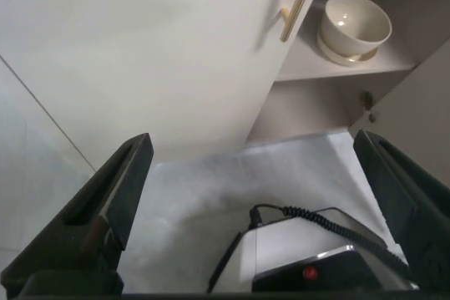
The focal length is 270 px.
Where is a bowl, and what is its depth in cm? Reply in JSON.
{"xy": [354, 26], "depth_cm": 64.3}
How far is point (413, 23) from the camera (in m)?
0.64
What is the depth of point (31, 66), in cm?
32.5
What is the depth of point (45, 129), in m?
0.45
